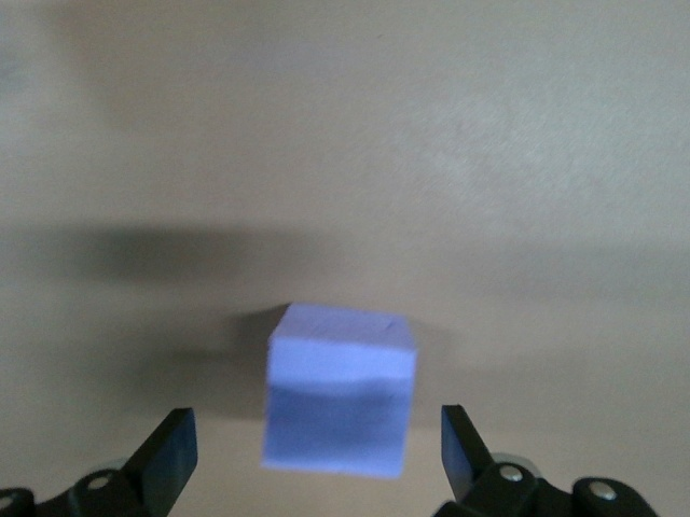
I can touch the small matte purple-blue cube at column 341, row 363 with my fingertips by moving 0.3 inches to the right, 0.7 inches up and 0.1 inches forward.
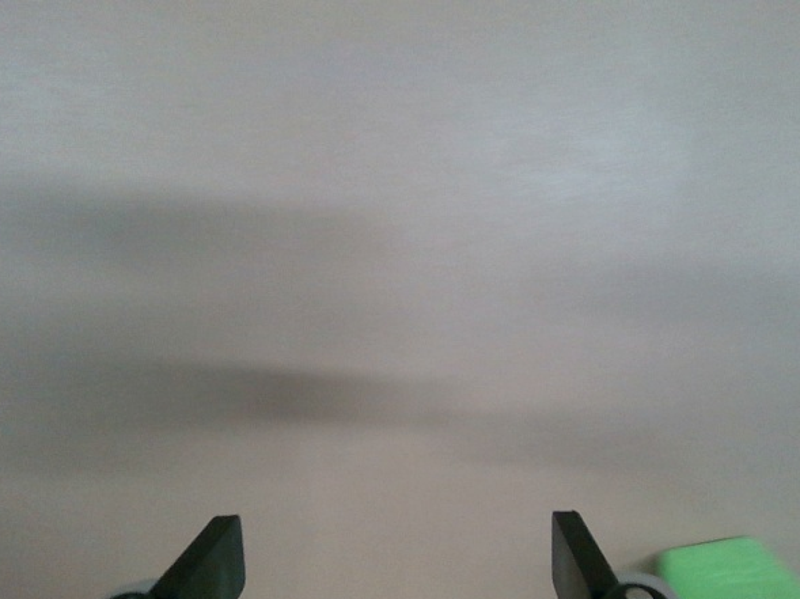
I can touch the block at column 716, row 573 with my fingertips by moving 7.2 inches to the right, 4.1 inches down and 5.4 inches forward.
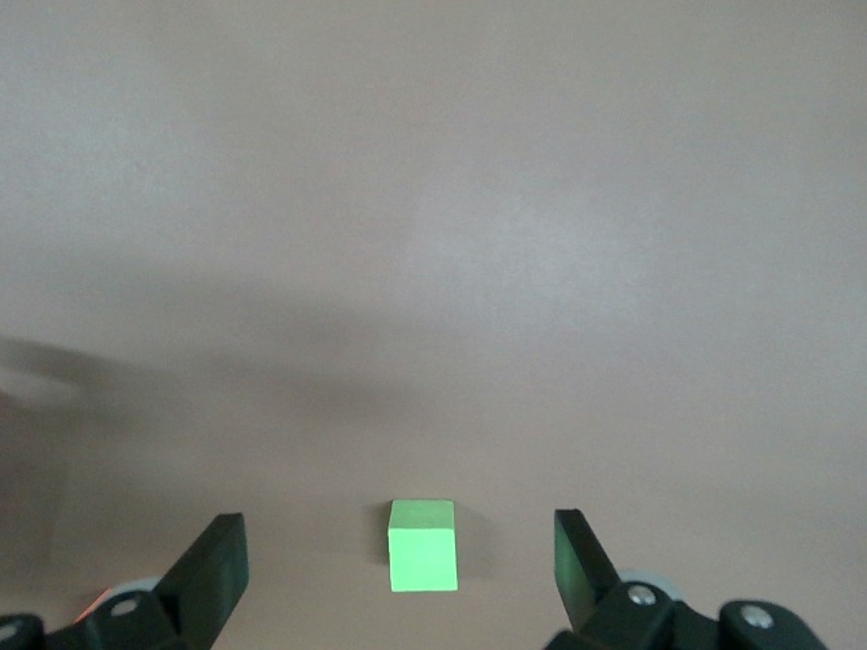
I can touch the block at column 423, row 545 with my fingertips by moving 0.1 inches to the right, 6.5 inches down and 10.9 inches forward.
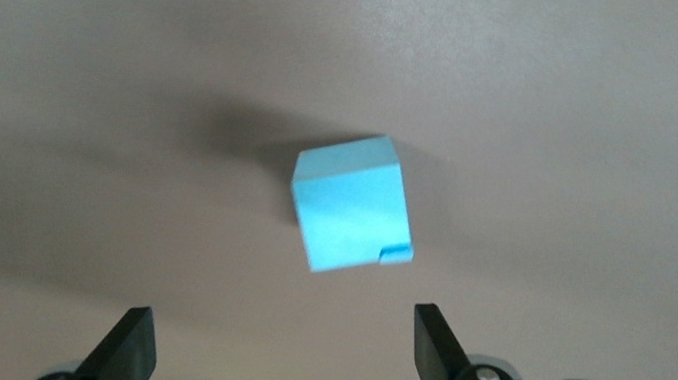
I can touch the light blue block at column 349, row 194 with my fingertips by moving 1.2 inches to the right, 0.9 inches up and 3.7 inches forward.
